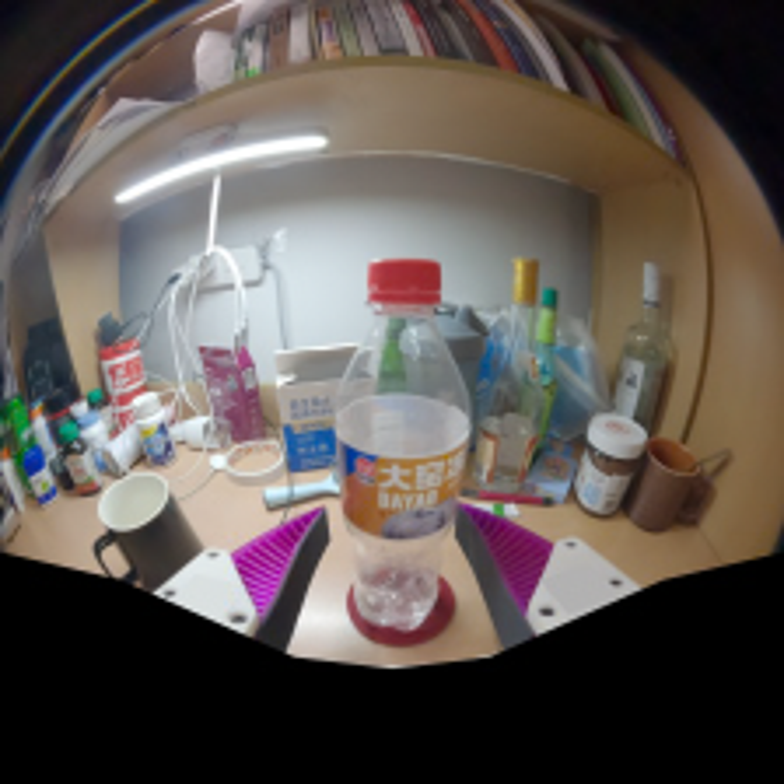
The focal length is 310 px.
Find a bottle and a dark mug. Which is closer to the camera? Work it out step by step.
Bottle: at (400, 453), depth ≈ 11.6 cm
Dark mug: at (159, 544), depth ≈ 16.8 cm
Compare the depths: 11.6 < 16.8
Answer: bottle
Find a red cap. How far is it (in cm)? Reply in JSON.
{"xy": [397, 281], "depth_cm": 11.0}
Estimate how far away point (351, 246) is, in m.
0.544
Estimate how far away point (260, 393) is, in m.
0.468
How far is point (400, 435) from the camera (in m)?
0.115
